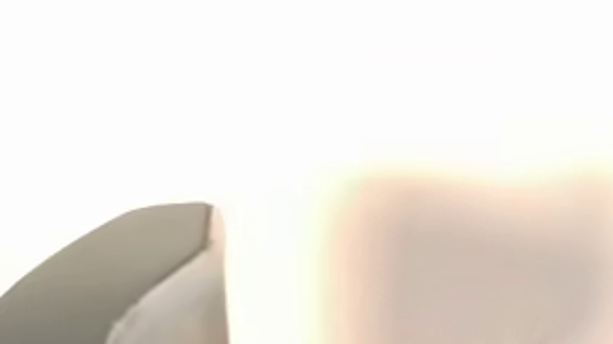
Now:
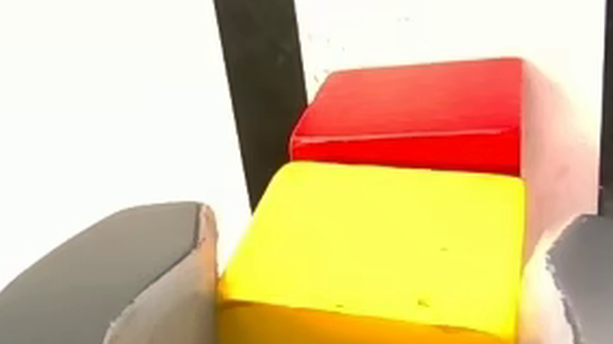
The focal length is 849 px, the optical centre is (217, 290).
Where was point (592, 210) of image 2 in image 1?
out of view
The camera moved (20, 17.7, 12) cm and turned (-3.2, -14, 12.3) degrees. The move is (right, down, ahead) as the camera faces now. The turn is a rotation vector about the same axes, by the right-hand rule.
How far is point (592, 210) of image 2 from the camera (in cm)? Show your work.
Same point in image 1: out of view, so can't triangulate
Depth ≈ 18.5 cm
